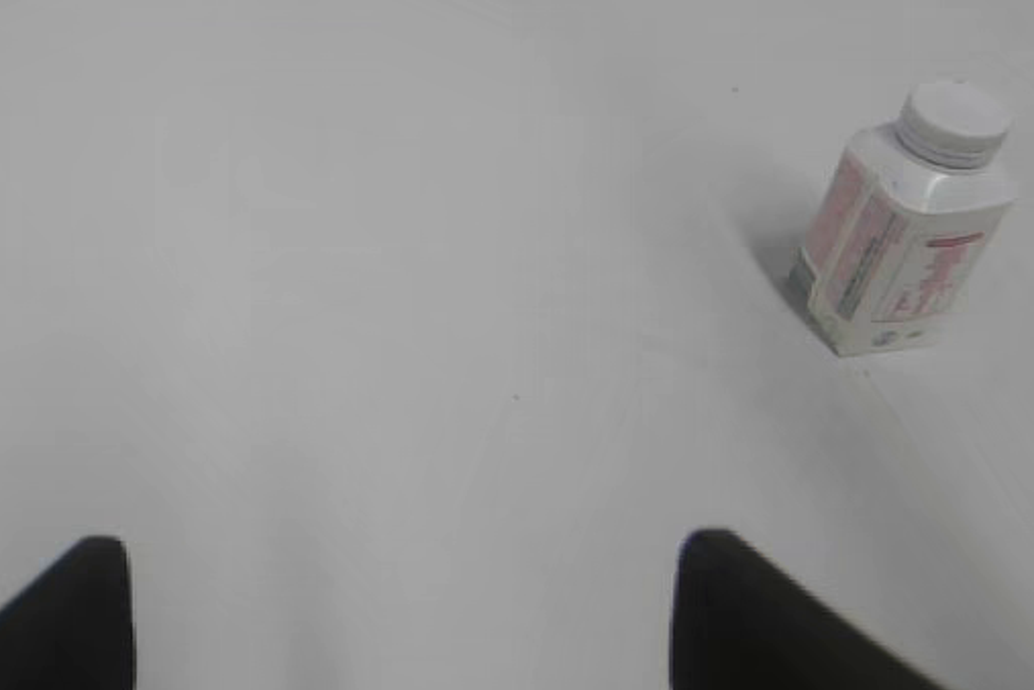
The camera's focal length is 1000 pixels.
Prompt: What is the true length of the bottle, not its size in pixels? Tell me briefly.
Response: At its longest, the bottle measures roughly 0.107 m.

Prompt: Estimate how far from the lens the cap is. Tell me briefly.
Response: From the viewpoint of this photo, the cap is 0.349 m away.

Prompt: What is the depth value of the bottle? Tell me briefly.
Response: The bottle has a depth from the camera of 0.360 m.

